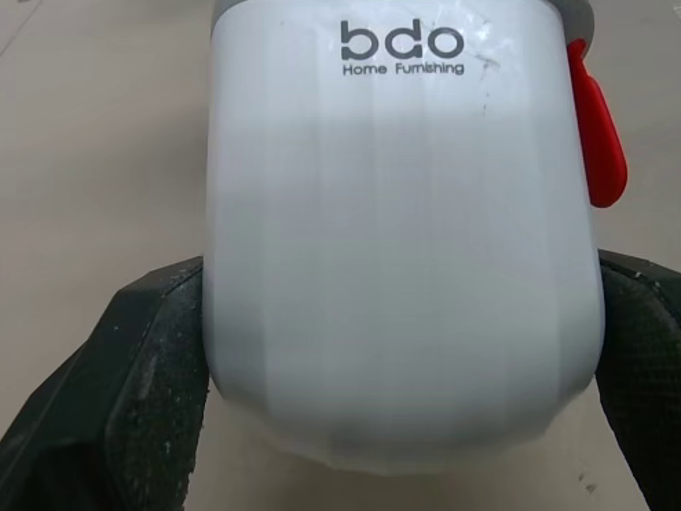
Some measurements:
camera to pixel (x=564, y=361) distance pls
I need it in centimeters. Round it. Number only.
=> 7
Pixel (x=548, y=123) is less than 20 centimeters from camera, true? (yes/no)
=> Yes.
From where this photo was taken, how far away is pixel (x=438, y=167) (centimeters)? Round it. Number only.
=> 8
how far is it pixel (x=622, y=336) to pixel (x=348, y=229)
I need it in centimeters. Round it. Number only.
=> 5
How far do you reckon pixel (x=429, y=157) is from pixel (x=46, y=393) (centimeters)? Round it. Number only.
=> 6
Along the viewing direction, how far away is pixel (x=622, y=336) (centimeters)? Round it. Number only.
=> 8
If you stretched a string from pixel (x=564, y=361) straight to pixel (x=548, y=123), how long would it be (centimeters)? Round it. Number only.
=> 4
